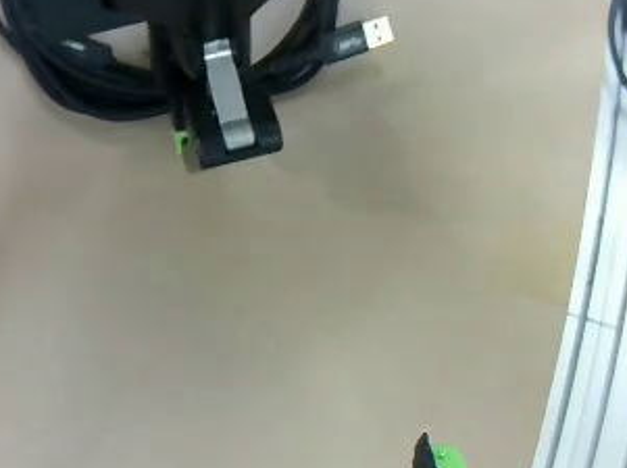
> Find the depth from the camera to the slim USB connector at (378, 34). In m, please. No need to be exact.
0.34
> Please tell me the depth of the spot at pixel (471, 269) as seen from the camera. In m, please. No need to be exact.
0.34
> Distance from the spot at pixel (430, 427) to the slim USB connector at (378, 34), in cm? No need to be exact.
18
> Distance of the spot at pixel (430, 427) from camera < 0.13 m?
no
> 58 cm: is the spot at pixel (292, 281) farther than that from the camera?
no
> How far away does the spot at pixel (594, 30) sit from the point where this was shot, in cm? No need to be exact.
38
